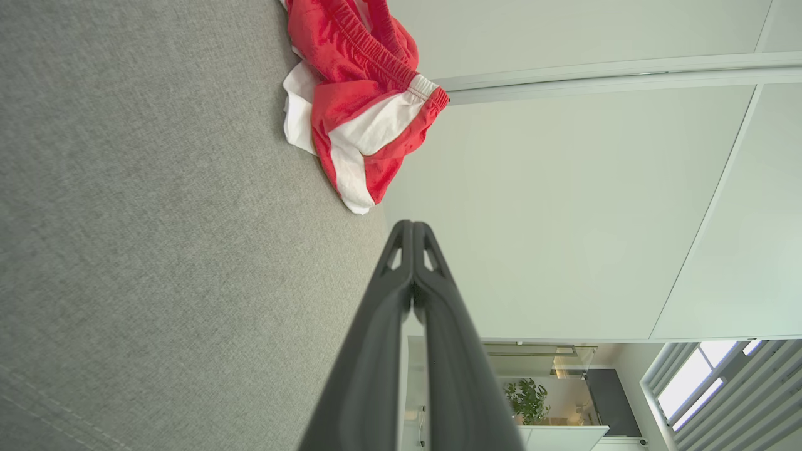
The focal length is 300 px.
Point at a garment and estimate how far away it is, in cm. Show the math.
Pixel: (371, 104)
Edge pixels: (286, 107), (444, 107)
Size in pixels = 444 - 286 = 158 px
Actual size ~ 13.2 cm
Depth = focal length * actual size / size in pixels = 300 * 13.2 / 158 = 25.1 cm
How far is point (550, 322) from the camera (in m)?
1.12
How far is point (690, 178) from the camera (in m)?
0.78
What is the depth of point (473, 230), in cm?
94.2
